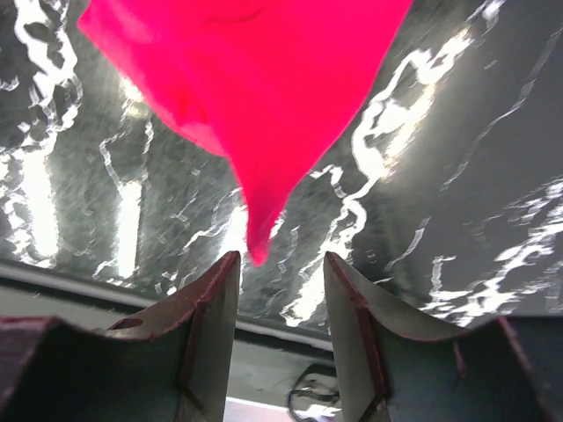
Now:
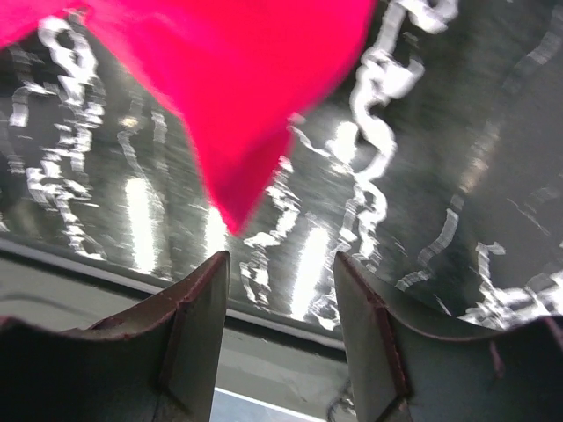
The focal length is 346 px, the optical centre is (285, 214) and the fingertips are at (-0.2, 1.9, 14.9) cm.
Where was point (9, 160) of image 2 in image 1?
out of view
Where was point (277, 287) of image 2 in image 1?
[249, 291]
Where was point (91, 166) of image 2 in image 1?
[54, 171]
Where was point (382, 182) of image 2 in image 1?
[364, 203]
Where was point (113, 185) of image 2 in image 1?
[77, 191]
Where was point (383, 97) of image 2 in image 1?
[377, 131]
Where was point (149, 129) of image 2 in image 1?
[130, 137]
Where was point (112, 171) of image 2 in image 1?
[78, 177]
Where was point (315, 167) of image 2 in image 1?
[307, 188]
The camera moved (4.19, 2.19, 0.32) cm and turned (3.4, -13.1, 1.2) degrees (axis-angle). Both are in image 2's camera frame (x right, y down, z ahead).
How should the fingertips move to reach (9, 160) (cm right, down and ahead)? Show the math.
Match in image 1: out of view, so can't triangulate
Depth ≈ 25.1 cm
Right of the camera ≈ -20.3 cm
Down from the camera ≈ -4.0 cm
Offset = (right, down, depth) - fingertips = (-20.3, -4.0, 25.1) - (-0.2, 1.9, 14.9) = (-20.1, -5.9, 10.2) cm
Is that point where the fingertips would close? no
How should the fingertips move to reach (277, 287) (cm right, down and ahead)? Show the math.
Match in image 1: (249, 291)
Lens distortion: small
Without the rotation = (249, 291) rotated by (-3.4, 13.1, -1.2) degrees = (330, 313)
Parallax in x = 330 - 277 = 53 px
Pixels from centre = 330 - 285 = 45 px
Depth = (focal length · move right - pixels from centre · move ahead) / parallax = (346 · 4.19 - 45 · 0.32) / 53 = (1449.74 - 14.4) / 53 = 1435.34 / 53 = 27.1 cm
Right of the camera = (x - centre x) · depth / focal length = (277 - 285) · 27.1 / 346 = -0.6 cm
Down from the camera = (y - centre y) · depth / focal length = (287 - 214) · 27.1 / 346 = 5.7 cm
Offset = (right, down, depth) - fingertips = (-0.6, 5.7, 27.1) - (-0.2, 1.9, 14.9) = (-0.4, 3.8, 12.2) cm
Is that point where the fingertips would close? no
